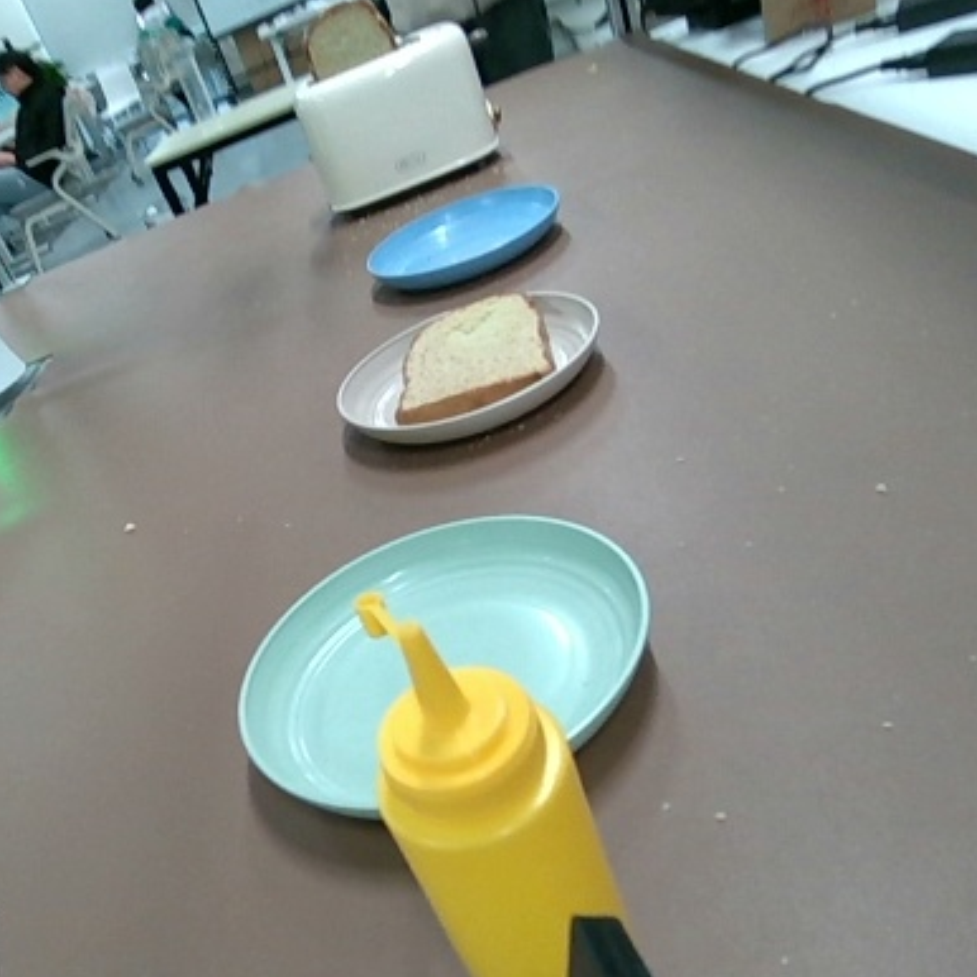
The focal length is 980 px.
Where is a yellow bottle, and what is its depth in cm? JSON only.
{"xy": [482, 796], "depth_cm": 21.3}
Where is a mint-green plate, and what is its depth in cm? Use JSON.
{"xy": [537, 598], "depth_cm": 49.0}
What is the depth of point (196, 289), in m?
1.272
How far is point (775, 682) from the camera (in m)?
0.398
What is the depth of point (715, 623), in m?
0.438
